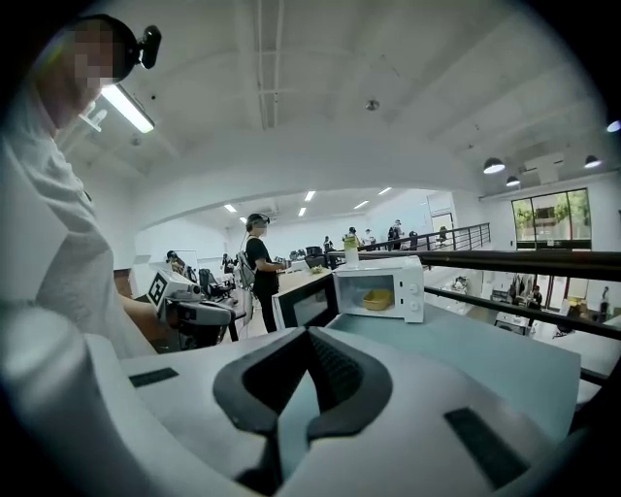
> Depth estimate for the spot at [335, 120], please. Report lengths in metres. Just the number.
2.17
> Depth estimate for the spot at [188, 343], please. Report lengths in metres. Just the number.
0.21
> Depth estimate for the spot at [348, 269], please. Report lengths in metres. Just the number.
0.71
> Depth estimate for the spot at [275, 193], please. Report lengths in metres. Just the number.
2.24
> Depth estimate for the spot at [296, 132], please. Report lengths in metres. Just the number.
2.10
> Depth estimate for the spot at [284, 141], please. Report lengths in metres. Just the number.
2.09
